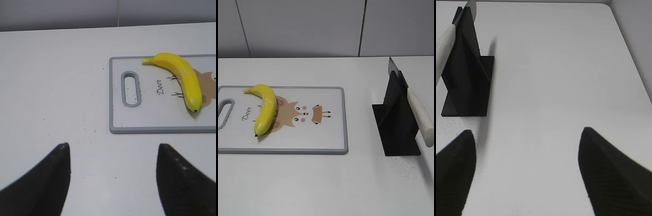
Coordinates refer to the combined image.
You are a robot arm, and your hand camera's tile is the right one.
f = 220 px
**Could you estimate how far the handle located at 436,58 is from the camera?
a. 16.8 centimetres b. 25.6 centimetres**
b. 25.6 centimetres

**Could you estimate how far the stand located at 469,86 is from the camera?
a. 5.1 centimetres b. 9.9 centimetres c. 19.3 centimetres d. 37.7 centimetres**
d. 37.7 centimetres

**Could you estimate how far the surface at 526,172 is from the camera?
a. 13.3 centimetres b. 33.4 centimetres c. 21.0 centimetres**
b. 33.4 centimetres

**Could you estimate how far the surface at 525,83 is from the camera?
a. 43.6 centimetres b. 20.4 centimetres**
a. 43.6 centimetres

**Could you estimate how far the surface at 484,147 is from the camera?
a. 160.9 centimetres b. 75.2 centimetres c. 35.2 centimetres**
c. 35.2 centimetres

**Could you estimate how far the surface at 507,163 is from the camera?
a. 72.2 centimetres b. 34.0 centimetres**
b. 34.0 centimetres

